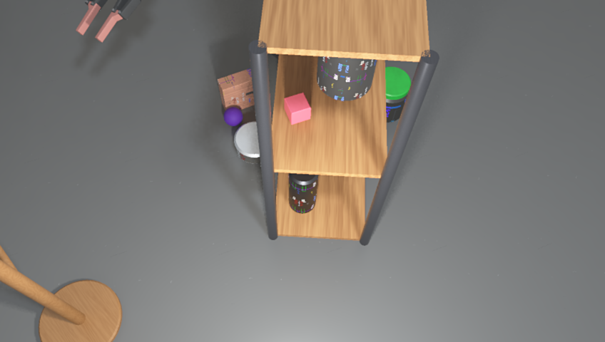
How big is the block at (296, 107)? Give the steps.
Actual span ~ 4.0 cm
Edge pixels: (293, 96), (301, 121)
Span in the image = sqrt((301 - 293)**2 + (121 - 96)**2) = 26 px
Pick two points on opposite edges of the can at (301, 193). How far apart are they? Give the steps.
Actual span ~ 4.9 cm
Edge pixels: (289, 193), (316, 193)
Span in the image = 316 - 289 = 27 px
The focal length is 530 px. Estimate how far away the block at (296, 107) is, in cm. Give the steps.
Depth = focal length * actual span / span in the image = 530 * 4.0 / 26 = 81.5 cm
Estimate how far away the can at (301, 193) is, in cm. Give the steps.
Depth = focal length * actual span / span in the image = 530 * 4.9 / 27 = 96.2 cm
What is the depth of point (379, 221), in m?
1.030
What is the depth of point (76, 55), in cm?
120.4
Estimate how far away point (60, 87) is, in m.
1.163
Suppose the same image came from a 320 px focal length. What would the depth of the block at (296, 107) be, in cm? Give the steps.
Depth = focal length * actual span / span in the image = 320 * 4.0 / 26 = 49.2 cm
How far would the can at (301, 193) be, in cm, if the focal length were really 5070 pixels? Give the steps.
Depth = focal length * actual span / span in the image = 5070 * 4.9 / 27 = 920.1 cm
